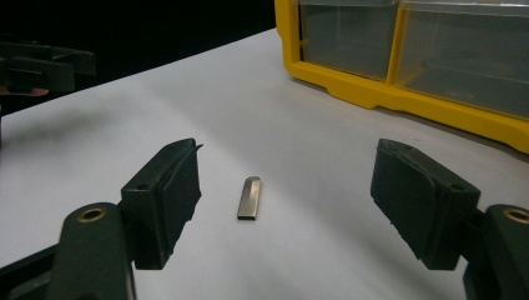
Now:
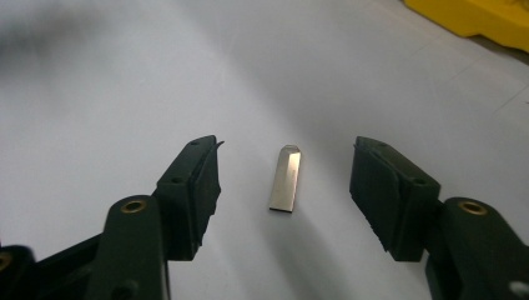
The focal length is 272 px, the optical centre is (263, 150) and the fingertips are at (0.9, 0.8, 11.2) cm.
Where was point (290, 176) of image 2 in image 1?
[252, 195]
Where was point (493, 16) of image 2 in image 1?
[380, 93]
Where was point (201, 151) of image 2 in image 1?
[175, 156]
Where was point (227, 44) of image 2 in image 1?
[207, 124]
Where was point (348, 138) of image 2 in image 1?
[299, 174]
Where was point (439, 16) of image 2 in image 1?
[352, 98]
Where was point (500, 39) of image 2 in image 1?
[390, 105]
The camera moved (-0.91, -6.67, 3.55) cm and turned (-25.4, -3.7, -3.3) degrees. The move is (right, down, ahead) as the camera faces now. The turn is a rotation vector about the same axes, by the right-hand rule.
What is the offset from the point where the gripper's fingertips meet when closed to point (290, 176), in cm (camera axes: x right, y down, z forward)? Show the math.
In image 1: (252, 195)
Lens distortion: small
With the camera's turn undone = (252, 195) rotated by (25.4, 3.7, 3.3) degrees = (271, 72)
Disparity in y = 72 − 176 = -104 px
Pixels from centre = 72 − 150 = -78 px
Depth = (focal length × move down − pixels from centre × move ahead) / disparity = (272 × (-6.67) − (-78) × 3.55) / (-104) = (-1814.24 − (-276.9)) / (-104) = -1537.34 / (-104) = 14.8 cm
Right of the camera = (x − centre x) × depth / focal length = (290 − 263) × 14.8 / 272 = 1.5 cm
Down from the camera = (y − centre y) × depth / focal length = (176 − 150) × 14.8 / 272 = 1.4 cm
From the fingertips = (right, down, depth) − fingertips = (1.5, 1.4, 14.8) − (0.9, 0.8, 11.2) = (0.6, 0.6, 3.6) cm
Would closing now pinch that exact spot? no
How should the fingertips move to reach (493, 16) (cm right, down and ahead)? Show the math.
In image 1: (380, 93)
Lens distortion: small
With the camera's turn undone = (380, 93) rotated by (25.4, 3.7, 3.3) degrees = (439, -52)
Disparity in y = -52 − 16 = -68 px
Pixels from centre = -52 − 150 = -202 px
Depth = (focal length × move down − pixels from centre × move ahead) / disparity = (272 × (-6.67) − (-202) × 3.55) / (-68) = (-1814.24 − (-717.1)) / (-68) = -1097.14 / (-68) = 16.1 cm
Right of the camera ≈ 13.8 cm
Down from the camera ≈ -7.9 cm
From the fingertips = (right, down, depth) − fingertips = (13.8, -7.9, 16.1) − (0.9, 0.8, 11.2) = (12.9, -8.7, 4.9) cm
Would closing now pinch that exact spot? no
